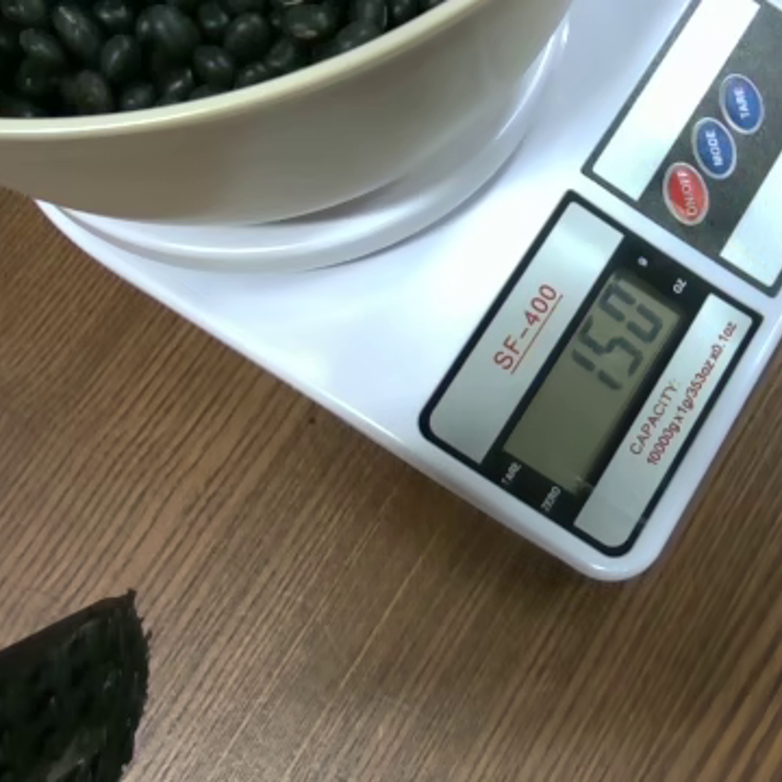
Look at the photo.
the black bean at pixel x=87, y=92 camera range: 13.6 cm
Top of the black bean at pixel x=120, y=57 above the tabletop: 5.8 cm
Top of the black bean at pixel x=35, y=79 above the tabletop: 5.7 cm
